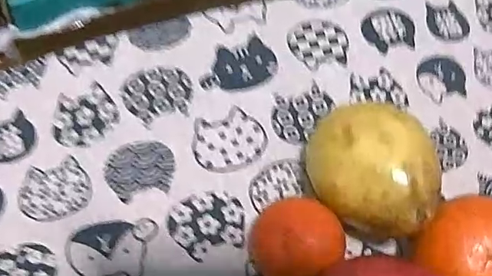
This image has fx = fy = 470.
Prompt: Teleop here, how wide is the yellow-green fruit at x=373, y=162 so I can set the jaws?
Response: 6.9 cm

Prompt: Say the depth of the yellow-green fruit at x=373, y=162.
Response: 20.3 cm

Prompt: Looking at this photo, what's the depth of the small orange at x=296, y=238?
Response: 20.8 cm

